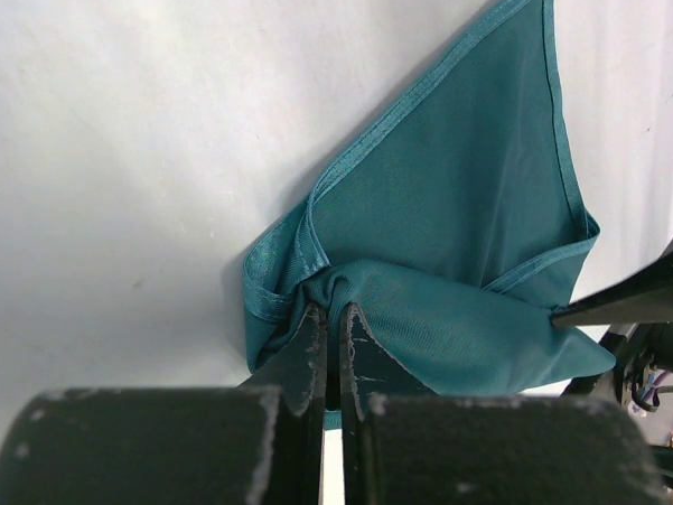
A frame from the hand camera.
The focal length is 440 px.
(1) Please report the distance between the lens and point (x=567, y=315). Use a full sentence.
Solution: Seen from the camera, point (x=567, y=315) lies at a depth of 23.2 centimetres.
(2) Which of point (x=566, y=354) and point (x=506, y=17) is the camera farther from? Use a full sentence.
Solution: Of point (x=566, y=354) and point (x=506, y=17), the camera is farther from point (x=566, y=354).
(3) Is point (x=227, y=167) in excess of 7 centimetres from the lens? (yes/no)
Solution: yes
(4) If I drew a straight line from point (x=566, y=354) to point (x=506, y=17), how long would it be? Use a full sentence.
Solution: The distance from point (x=566, y=354) to point (x=506, y=17) is 18.4 centimetres.
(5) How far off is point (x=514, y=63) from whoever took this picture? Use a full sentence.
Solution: The distance from the camera to point (x=514, y=63) is 21.5 centimetres.
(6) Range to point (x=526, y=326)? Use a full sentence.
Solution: Point (x=526, y=326) appears at a camera distance of 22.6 centimetres.
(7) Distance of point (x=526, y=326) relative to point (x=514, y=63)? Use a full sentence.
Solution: Measured point to point, point (x=514, y=63) and point (x=526, y=326) are 13.3 centimetres apart.
